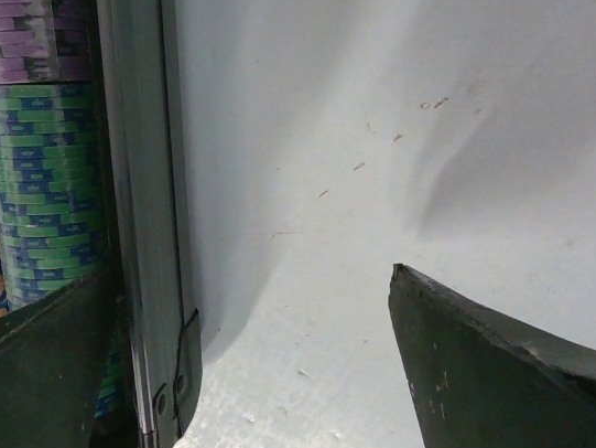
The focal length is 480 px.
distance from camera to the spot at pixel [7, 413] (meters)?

0.08

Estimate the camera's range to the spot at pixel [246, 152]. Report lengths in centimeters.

16

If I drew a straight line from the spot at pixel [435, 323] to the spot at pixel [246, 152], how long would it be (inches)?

3

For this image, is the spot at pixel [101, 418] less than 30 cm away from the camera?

yes

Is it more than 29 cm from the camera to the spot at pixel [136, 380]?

no

